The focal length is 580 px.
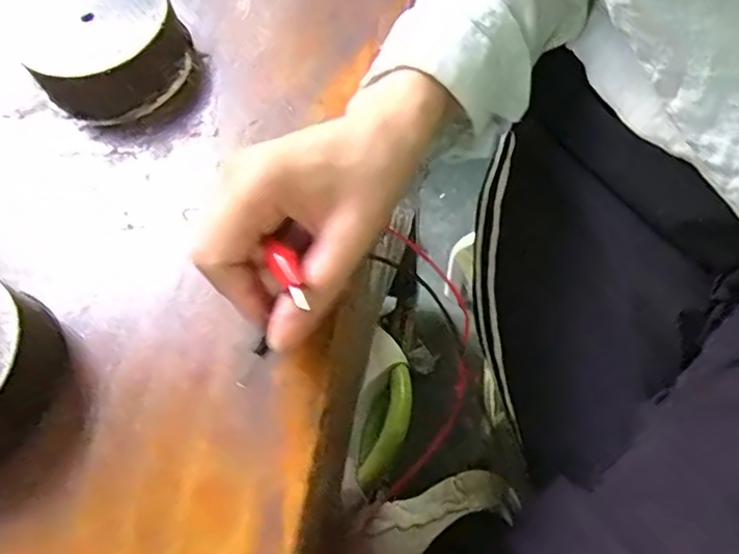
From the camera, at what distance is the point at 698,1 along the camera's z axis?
243 mm

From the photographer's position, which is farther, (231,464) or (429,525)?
(429,525)

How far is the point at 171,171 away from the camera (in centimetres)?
33.2

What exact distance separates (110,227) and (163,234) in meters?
0.029

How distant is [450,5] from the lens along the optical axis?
316 millimetres

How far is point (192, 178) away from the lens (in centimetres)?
32.9

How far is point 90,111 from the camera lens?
0.351m

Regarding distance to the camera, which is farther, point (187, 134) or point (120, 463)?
point (187, 134)

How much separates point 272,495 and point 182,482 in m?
0.042

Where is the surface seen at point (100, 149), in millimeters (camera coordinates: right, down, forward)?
(-159, -75, 343)

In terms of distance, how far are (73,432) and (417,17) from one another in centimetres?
27.7

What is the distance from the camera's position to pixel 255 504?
259 mm

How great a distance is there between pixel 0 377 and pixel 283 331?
12.4 cm

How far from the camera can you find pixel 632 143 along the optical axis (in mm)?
358

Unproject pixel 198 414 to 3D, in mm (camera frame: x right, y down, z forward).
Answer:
(-81, 65, 276)

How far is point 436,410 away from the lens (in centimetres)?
91.4

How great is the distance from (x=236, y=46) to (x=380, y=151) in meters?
0.168

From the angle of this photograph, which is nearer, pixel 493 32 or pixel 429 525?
pixel 493 32

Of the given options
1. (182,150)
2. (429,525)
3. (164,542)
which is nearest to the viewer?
(164,542)

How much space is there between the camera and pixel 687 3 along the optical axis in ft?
0.805

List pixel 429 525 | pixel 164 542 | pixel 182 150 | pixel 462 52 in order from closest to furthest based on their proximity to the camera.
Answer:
1. pixel 164 542
2. pixel 462 52
3. pixel 182 150
4. pixel 429 525

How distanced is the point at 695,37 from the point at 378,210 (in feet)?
0.522

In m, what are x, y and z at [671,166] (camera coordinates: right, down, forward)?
(0.184, -0.068, 0.353)
